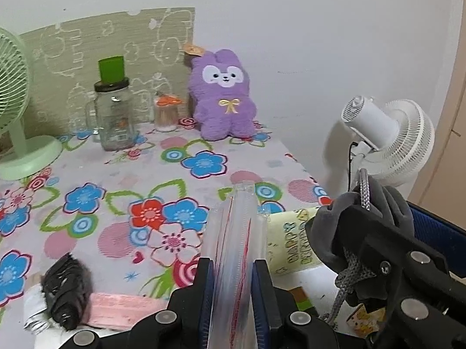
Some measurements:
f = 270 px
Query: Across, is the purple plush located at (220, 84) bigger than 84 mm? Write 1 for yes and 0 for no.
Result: 1
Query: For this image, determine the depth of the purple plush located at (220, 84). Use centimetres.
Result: Roughly 52.9 cm.
